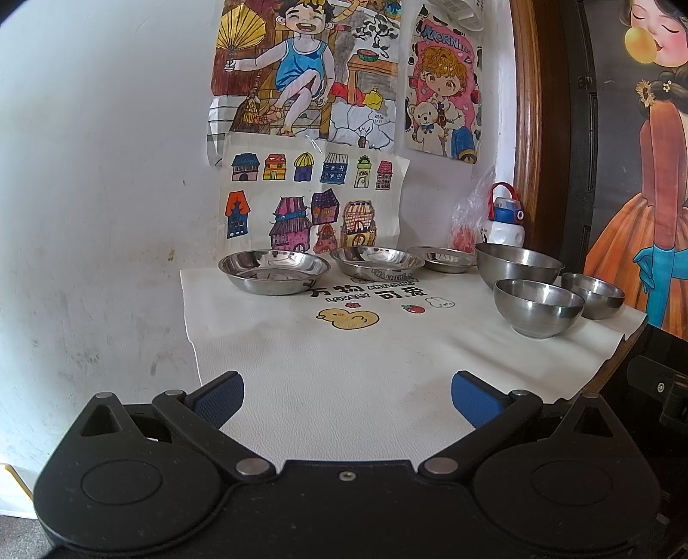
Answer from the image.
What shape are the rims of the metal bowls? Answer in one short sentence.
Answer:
The rims of the metal bowls are round.
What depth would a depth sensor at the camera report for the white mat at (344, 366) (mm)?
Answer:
277
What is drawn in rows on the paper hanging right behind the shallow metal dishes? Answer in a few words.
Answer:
Small colorful houses
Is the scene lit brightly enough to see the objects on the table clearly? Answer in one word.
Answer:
Yes
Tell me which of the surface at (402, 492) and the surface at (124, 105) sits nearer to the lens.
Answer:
surface at (402, 492)
